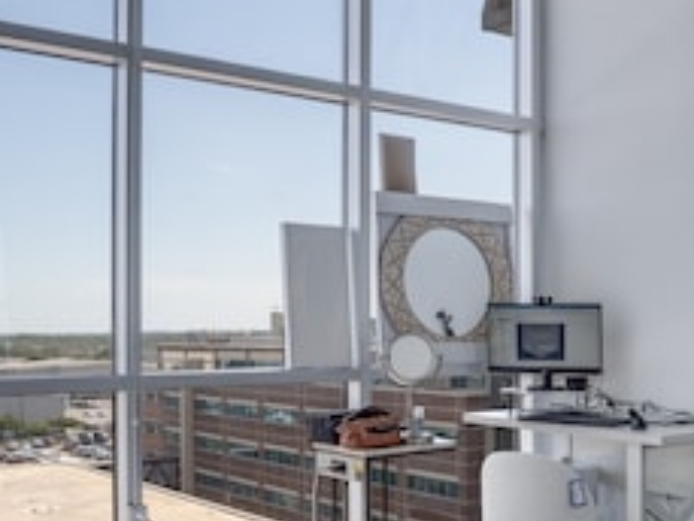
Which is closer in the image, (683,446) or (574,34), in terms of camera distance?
(683,446)

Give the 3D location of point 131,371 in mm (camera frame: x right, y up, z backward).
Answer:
(-764, -425, -3926)

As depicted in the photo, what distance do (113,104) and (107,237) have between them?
505 millimetres

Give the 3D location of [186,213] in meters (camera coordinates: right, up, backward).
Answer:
(-0.59, 0.17, -4.12)

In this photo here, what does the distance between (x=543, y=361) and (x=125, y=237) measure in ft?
5.90

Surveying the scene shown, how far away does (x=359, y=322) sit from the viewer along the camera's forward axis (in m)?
4.43

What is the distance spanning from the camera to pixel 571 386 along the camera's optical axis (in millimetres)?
4353

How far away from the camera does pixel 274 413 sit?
433cm

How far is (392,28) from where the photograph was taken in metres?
4.60

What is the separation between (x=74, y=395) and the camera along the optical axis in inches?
152

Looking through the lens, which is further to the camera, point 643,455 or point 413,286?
point 413,286

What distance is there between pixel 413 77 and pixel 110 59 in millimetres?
1331

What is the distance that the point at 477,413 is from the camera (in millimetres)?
4662

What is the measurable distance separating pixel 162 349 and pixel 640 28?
253 cm

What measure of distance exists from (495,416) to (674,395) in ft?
2.71

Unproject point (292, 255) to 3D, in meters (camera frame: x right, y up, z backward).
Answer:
(-0.20, 0.01, -4.31)

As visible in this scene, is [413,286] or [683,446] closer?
[683,446]

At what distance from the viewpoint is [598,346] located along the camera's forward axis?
4262 mm

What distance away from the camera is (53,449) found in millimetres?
3866

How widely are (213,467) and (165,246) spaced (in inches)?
35.7

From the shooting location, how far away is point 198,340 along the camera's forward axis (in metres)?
4.11
